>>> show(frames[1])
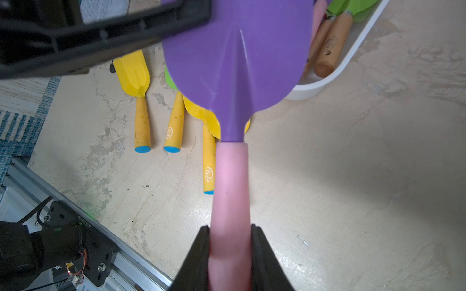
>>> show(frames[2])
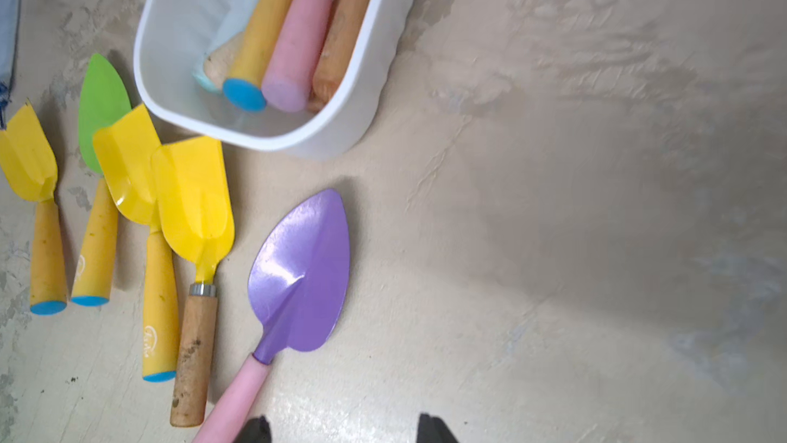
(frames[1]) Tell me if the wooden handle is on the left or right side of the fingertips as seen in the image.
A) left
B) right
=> B
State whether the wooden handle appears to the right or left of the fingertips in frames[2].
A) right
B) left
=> B
